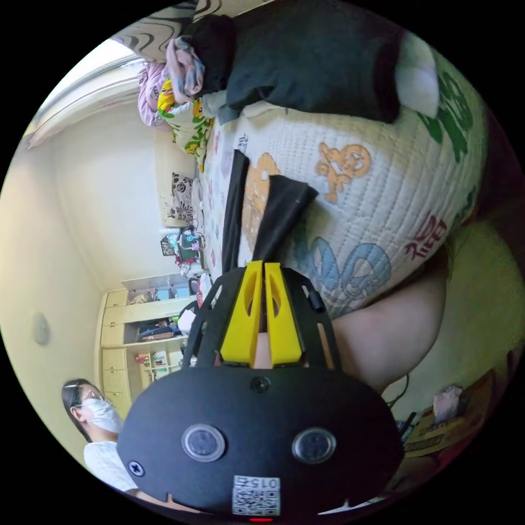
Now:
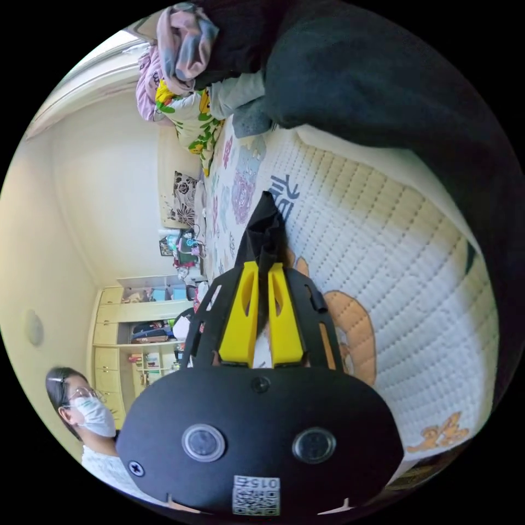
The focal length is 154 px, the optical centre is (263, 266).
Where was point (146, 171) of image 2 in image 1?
[145, 175]
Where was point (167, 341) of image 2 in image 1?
[173, 337]
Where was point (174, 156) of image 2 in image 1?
[170, 159]
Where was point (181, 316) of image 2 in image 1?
[186, 310]
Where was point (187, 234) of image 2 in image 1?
[186, 231]
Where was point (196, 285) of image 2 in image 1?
[198, 277]
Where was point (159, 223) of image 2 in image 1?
[160, 223]
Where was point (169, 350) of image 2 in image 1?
[176, 347]
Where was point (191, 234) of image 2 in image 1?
[191, 231]
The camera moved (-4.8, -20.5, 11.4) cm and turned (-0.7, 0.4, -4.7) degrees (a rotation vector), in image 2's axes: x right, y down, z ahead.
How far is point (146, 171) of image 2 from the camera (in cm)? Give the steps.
In image 1: (145, 175)
Lens distortion: too large to triangulate
Depth by eye: about 144.7 cm
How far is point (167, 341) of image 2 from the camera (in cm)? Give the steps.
In image 1: (173, 337)
Lens distortion: too large to triangulate
Depth by eye: about 224.8 cm
